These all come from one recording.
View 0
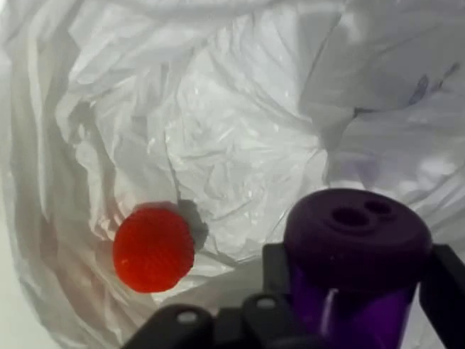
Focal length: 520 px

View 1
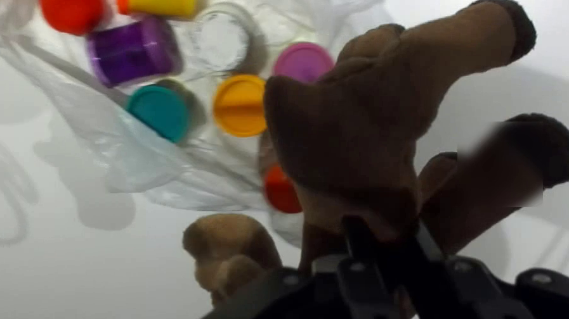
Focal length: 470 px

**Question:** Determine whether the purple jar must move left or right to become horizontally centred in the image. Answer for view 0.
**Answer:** Left.

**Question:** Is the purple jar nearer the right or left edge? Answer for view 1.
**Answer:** Left.

